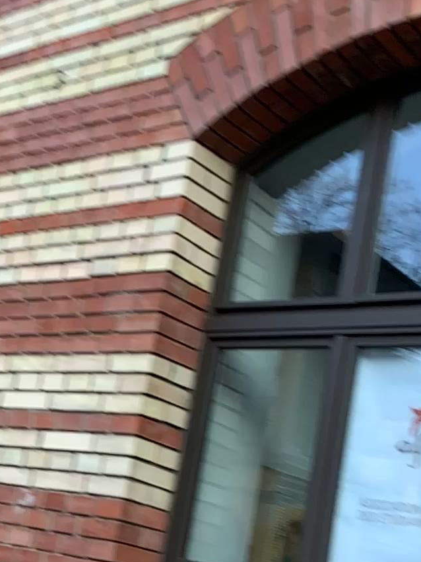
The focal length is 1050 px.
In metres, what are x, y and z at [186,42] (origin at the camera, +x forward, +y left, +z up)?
(3.83, 0.09, 0.84)

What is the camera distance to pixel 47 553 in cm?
339

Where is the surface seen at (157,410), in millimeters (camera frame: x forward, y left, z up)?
(3528, 179, -434)

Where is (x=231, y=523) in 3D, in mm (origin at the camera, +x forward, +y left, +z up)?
(4213, -86, -980)

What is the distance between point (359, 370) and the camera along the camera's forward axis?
131 inches

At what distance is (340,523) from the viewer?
319cm

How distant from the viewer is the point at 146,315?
3.57 m

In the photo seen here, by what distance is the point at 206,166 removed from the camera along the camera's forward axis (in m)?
3.79

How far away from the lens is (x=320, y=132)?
3945 mm

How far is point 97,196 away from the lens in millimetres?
3820

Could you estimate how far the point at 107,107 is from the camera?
13.0 ft

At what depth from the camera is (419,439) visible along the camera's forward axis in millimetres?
3135
